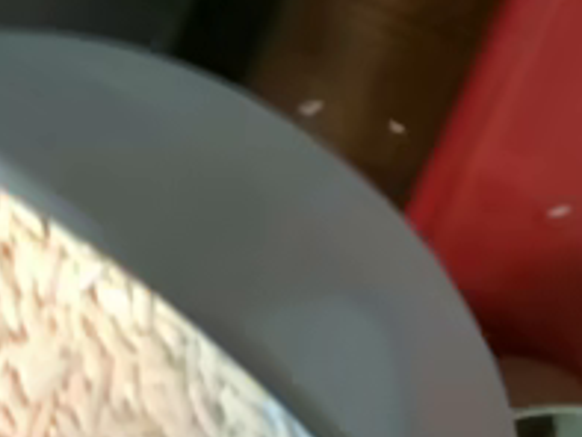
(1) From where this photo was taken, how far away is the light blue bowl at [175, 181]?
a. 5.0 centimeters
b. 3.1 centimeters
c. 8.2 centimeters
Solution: c. 8.2 centimeters
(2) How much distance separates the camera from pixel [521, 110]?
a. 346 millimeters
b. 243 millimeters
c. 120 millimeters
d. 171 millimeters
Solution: b. 243 millimeters
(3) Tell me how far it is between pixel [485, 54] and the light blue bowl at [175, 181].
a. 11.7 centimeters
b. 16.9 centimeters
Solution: b. 16.9 centimeters
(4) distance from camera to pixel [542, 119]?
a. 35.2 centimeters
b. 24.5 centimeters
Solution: b. 24.5 centimeters
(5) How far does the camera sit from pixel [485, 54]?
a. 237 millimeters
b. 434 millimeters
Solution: a. 237 millimeters
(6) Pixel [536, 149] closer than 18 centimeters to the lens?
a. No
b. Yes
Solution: a. No
